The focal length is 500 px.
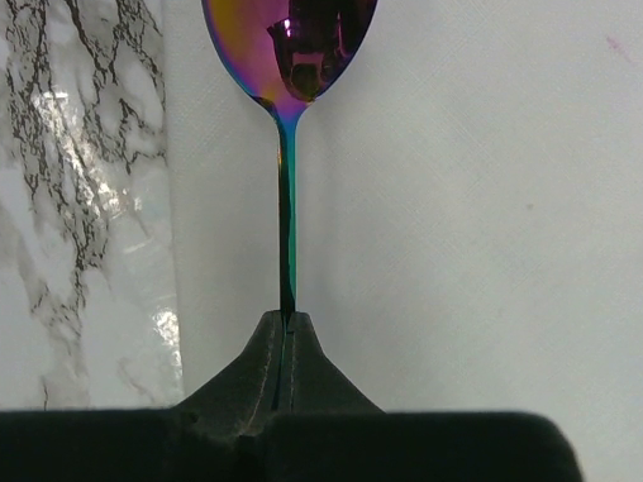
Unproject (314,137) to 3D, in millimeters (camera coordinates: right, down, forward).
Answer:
(-2, -34, 163)

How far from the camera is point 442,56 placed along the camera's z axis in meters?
0.16

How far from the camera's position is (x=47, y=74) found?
15.4cm

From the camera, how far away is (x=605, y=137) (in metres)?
0.17

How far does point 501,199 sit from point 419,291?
4.2 centimetres

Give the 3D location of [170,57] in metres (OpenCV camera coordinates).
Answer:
(-0.047, -0.057, 0.155)

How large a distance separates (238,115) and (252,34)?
51 millimetres

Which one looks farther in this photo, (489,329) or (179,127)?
(489,329)

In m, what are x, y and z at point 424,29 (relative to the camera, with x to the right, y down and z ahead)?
(0.032, -0.066, 0.158)

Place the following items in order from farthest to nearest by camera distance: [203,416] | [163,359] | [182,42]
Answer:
1. [163,359]
2. [182,42]
3. [203,416]

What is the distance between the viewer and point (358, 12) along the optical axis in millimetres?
115

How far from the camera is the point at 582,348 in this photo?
185 millimetres

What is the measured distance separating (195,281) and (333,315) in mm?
50

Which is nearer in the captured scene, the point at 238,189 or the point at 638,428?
the point at 238,189

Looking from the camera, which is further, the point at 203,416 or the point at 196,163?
the point at 196,163

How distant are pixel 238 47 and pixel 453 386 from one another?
139 mm

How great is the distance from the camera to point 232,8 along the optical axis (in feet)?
0.35

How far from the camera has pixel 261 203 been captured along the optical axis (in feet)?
0.55

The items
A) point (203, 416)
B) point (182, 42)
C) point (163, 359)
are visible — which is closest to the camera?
point (203, 416)

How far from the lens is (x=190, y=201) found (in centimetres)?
16.5

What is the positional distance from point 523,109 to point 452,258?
0.178ft

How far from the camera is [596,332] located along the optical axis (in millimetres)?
184
